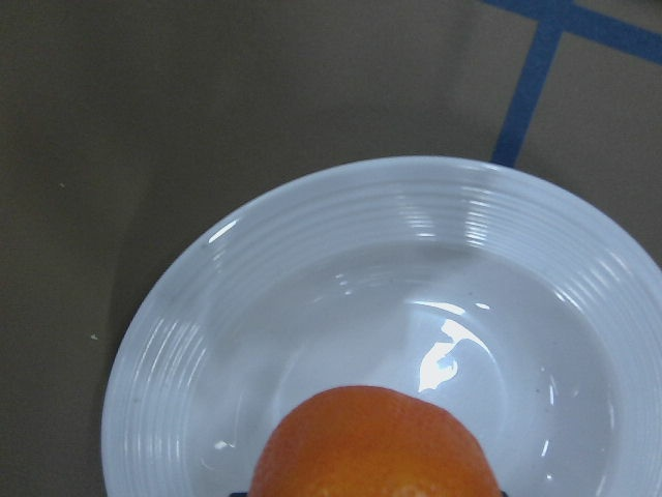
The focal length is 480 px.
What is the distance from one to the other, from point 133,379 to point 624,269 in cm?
16.9

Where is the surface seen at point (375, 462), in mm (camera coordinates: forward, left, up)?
(105, -10, -46)

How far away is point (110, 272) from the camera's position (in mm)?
189

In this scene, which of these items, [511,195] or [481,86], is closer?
[511,195]

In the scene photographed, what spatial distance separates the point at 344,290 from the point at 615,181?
0.12m

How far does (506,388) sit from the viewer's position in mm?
195

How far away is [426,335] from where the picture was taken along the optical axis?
190 millimetres

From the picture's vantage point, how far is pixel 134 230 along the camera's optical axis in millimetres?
185

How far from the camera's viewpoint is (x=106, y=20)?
0.17 metres

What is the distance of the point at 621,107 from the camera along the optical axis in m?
0.19

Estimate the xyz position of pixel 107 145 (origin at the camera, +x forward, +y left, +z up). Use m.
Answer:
(0.179, 0.084, 0.039)

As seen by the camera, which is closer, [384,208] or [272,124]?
[384,208]

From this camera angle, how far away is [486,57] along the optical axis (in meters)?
0.18

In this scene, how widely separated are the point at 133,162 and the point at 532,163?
153 mm

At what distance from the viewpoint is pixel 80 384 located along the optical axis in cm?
19.7

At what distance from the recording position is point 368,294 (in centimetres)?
18.0

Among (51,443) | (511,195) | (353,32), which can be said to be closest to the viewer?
(511,195)

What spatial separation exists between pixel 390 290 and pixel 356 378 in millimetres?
41

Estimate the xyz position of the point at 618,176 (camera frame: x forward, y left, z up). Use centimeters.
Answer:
(19.2, -11.4, 3.0)

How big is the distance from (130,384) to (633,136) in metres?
0.21

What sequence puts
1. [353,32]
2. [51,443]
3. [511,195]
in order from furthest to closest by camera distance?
[51,443]
[353,32]
[511,195]

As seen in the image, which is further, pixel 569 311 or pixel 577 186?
pixel 577 186

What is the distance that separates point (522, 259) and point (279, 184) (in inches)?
3.62
